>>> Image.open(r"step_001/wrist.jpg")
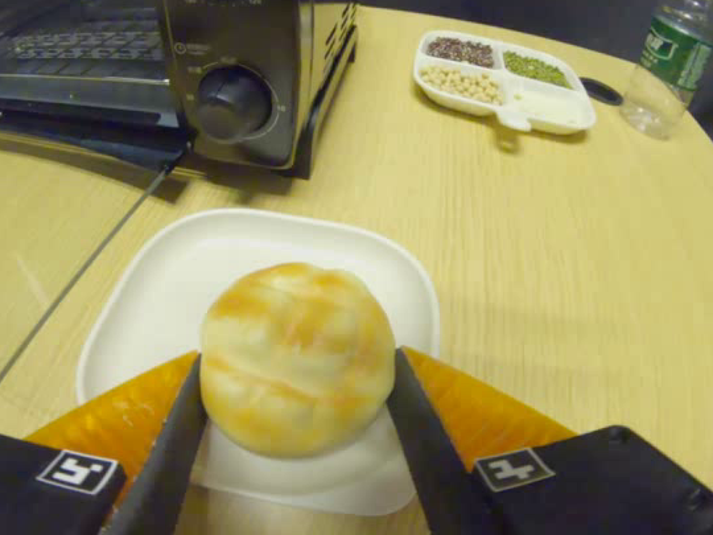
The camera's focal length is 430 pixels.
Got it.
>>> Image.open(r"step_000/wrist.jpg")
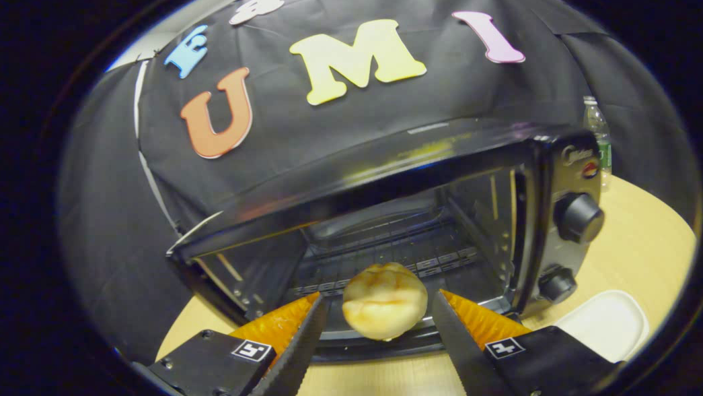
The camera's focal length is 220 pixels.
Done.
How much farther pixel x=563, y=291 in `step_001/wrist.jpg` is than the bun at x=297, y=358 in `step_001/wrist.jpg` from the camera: 3.0 inches.
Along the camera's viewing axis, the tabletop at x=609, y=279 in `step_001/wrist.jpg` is 8.1 inches out.
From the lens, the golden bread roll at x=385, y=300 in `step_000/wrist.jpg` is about 6.3 inches away.
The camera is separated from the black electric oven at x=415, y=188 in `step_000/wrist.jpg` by 3.8 inches.
